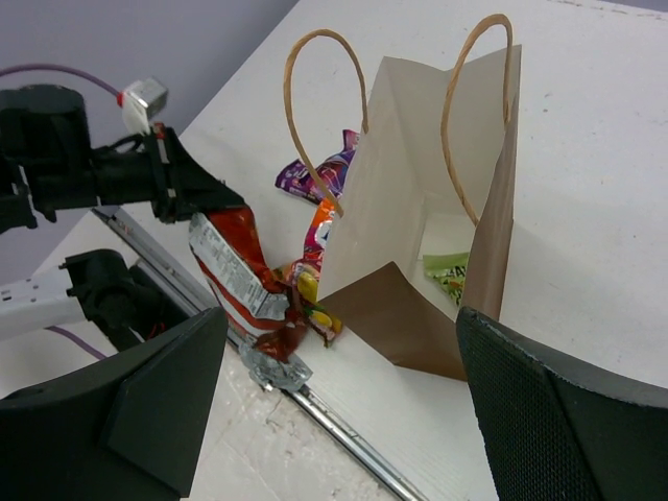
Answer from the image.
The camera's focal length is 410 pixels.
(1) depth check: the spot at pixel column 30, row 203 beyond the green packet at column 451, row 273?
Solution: no
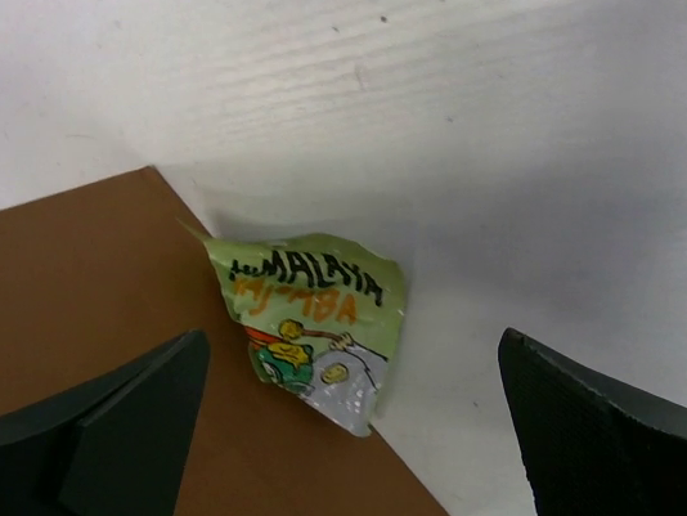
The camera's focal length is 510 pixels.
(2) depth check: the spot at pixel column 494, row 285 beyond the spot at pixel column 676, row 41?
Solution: yes
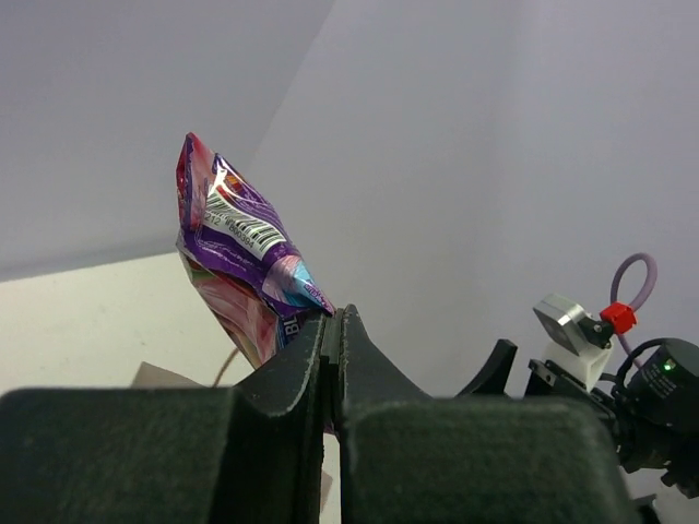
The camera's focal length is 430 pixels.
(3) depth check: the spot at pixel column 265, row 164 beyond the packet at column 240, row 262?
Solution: yes
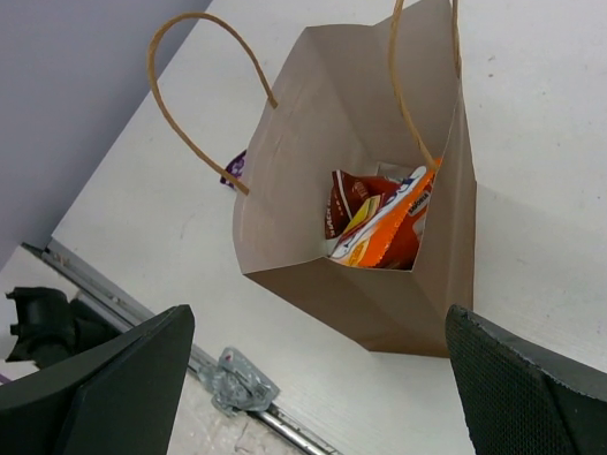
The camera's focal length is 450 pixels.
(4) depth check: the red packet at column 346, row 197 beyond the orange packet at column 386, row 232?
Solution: yes
